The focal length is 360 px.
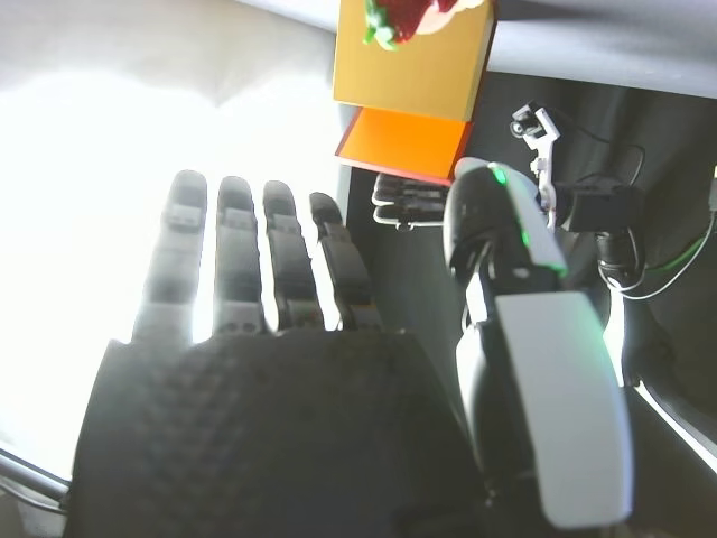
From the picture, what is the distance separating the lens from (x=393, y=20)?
13.1 cm

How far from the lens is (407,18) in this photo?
13.3cm
